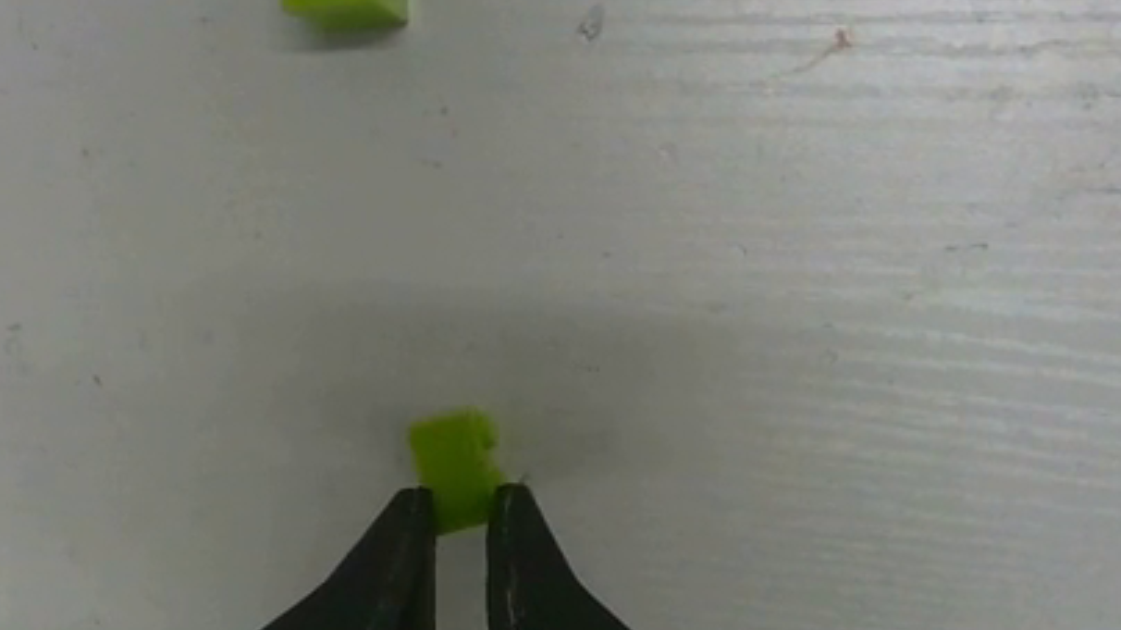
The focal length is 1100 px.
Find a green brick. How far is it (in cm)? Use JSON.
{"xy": [453, 445], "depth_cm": 15.6}
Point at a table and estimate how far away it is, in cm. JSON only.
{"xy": [1000, 112], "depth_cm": 14.0}
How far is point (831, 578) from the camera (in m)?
0.152
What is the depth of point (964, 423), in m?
0.146
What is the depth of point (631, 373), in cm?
15.3
